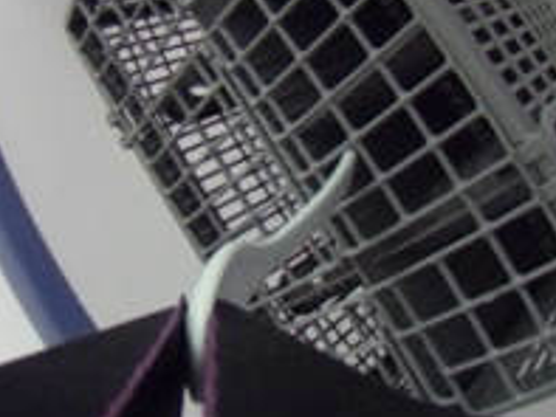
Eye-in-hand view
| depth to the grey cutlery basket at pixel (430, 26) | 0.157 m |
| the surface at (543, 97) observed depth | 0.182 m |
| the surface at (317, 167) camera depth | 0.200 m |
